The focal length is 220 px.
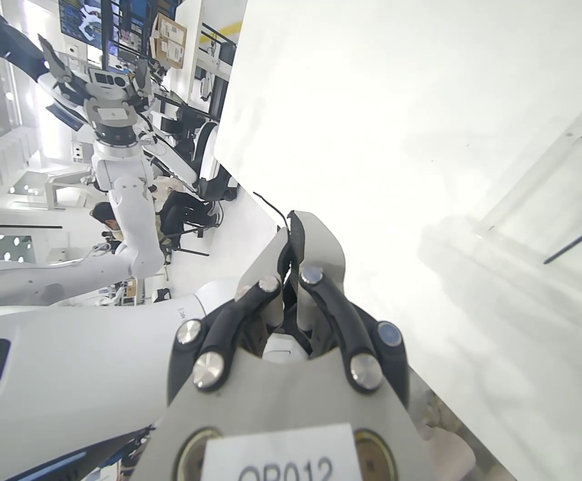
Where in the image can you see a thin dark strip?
(557, 253)

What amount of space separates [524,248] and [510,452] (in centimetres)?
16.3

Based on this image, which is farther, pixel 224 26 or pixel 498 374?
pixel 224 26

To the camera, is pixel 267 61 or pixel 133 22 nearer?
pixel 267 61

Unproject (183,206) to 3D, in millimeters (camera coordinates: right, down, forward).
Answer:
(-1212, -251, 2243)

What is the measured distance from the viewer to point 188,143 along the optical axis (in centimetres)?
265.8

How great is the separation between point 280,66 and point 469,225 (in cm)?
44.0

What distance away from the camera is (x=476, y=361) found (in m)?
0.179

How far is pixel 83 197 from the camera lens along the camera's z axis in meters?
4.340

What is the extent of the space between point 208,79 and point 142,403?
280.6cm

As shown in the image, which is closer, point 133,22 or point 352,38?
point 352,38

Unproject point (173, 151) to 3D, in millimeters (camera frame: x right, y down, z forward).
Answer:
(-992, -633, 1669)

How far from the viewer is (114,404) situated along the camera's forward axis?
28.5cm

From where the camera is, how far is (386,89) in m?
0.251

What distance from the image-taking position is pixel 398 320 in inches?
9.06

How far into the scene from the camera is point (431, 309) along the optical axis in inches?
8.15

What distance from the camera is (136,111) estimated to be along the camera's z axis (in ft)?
1.274

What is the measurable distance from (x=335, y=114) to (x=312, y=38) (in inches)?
6.29

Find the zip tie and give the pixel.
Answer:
(269, 204)
